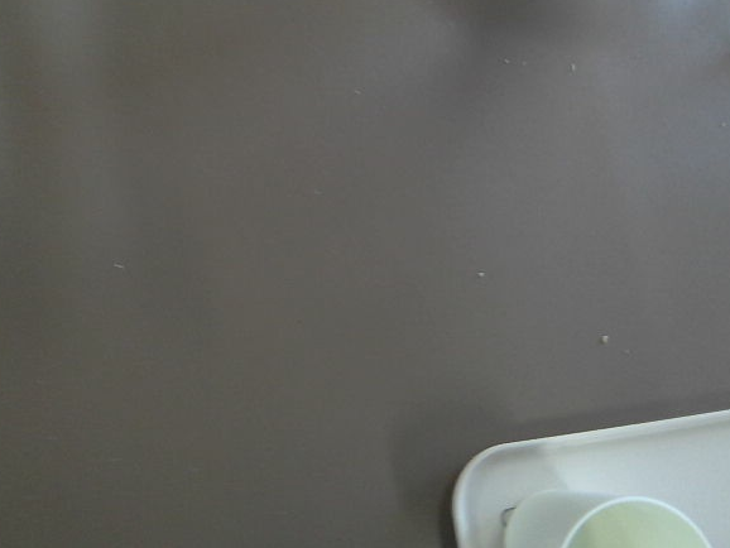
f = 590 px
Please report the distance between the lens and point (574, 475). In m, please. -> 0.334 m
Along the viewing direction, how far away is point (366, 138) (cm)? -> 35.4 cm
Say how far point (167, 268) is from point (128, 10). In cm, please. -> 15.8 cm
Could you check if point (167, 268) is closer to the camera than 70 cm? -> yes
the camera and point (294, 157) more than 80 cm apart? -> no
